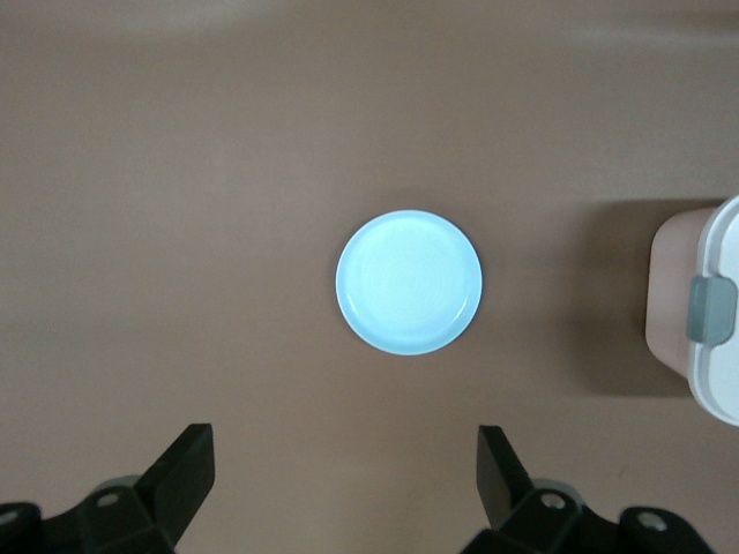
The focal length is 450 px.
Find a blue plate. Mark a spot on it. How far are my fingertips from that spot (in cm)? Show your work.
Where the fingertips would meet: pixel (345, 451), depth ≈ 16.4 cm
Blue plate: pixel (410, 283), depth ≈ 58.5 cm
Ahead = object depth - fingertip depth = 58.5 - 16.4 = 42.1 cm
Right of the fingertips ≈ 5.9 cm
Down from the fingertips ≈ -6.0 cm
Total distance = √(ahead² + right² + down²) = √(42.1² + 5.9² + (-6.0)²) = 42.9 cm
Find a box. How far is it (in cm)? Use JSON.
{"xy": [722, 347], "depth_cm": 42.6}
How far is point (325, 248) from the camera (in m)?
0.59
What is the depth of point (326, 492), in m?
0.64
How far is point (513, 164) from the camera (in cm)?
56.4
